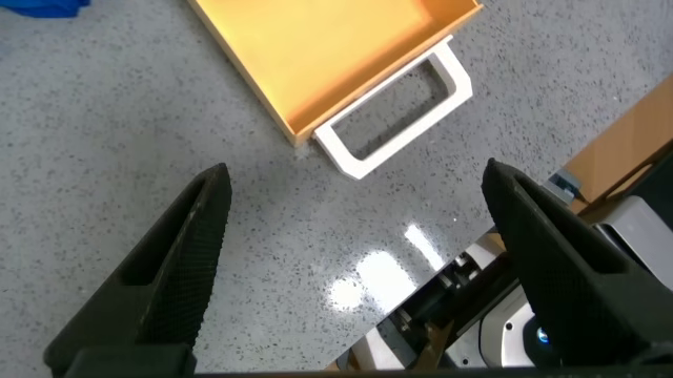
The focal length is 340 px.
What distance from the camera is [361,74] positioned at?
333 mm

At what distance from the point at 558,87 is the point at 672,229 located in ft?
0.70

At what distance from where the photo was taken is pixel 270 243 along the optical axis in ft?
1.03

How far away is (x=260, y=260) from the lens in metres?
0.31

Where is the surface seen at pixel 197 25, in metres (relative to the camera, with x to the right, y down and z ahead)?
(-0.126, -0.153, 0.319)

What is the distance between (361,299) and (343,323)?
0.091 ft

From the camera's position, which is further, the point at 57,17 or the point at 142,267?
the point at 57,17

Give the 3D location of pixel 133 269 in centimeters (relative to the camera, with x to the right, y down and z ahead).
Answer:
(-4.4, 1.8, 7.6)

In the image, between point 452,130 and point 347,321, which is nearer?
point 347,321

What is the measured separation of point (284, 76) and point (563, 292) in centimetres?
29.5

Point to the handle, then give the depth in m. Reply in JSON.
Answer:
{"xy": [398, 113], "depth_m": 0.334}

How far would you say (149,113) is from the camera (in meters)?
0.31

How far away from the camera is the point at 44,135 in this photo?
11.76 inches

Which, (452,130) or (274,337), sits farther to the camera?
(452,130)

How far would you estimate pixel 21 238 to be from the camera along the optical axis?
11.47 inches

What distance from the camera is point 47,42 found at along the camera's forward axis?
30.4 centimetres

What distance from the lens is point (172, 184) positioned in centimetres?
30.8
